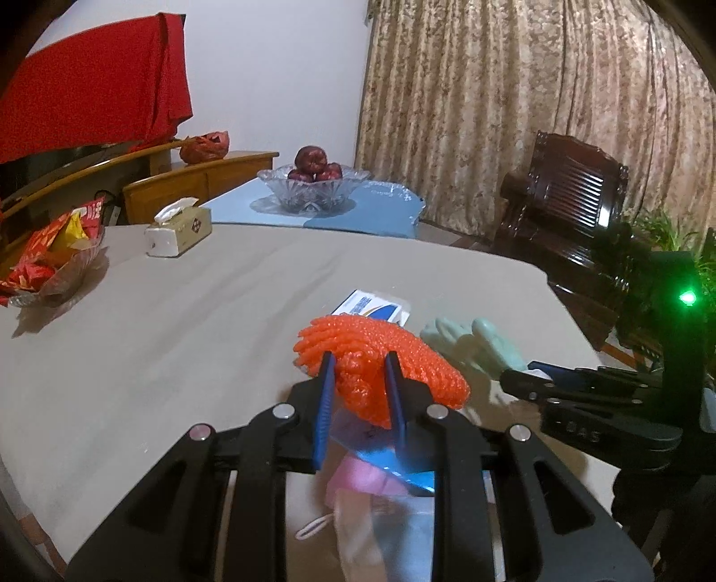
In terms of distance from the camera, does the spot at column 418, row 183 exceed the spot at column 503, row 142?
yep
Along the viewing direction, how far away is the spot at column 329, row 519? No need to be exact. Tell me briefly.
Roughly 13 centimetres from the viewpoint.
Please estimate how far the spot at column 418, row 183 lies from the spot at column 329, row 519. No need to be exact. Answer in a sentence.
It comes to 235 centimetres.
